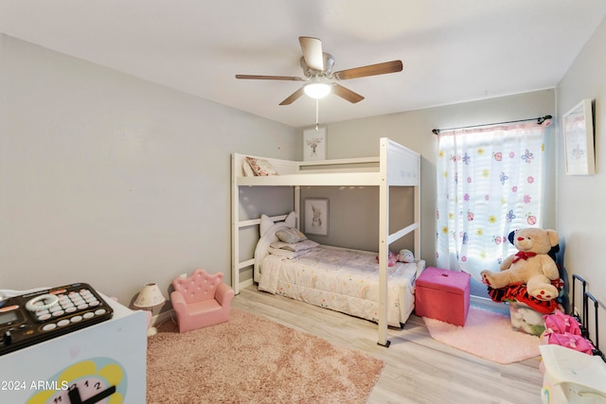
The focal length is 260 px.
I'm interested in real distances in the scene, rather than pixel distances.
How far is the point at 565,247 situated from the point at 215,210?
339 cm

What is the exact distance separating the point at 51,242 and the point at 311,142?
10.4 feet

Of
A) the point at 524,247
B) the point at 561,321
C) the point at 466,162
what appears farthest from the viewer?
the point at 466,162

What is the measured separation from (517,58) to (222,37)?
7.11ft

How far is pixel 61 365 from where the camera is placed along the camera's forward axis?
0.84 metres

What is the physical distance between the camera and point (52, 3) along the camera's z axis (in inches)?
55.6

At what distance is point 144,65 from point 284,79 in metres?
1.21

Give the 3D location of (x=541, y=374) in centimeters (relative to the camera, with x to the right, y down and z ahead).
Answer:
(167, 121, 185)

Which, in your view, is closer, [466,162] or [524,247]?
[524,247]

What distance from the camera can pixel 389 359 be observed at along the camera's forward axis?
6.71 ft

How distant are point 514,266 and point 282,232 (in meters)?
2.57

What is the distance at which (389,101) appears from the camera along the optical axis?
9.73 feet

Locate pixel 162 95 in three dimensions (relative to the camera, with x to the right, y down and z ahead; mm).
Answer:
(-1338, -1018, 2514)

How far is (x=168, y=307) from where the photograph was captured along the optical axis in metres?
2.66

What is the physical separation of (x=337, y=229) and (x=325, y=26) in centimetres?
274

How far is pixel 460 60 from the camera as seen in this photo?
6.64 ft

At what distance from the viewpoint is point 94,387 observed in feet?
2.88

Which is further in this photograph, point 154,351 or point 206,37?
point 154,351

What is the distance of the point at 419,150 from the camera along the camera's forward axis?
3.25m

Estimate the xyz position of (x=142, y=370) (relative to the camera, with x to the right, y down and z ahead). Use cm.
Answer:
(-61, 64, 100)

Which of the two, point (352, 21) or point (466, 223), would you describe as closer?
point (352, 21)

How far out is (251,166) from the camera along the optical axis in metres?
3.22

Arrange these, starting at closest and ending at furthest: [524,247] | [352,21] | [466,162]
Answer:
[352,21]
[524,247]
[466,162]
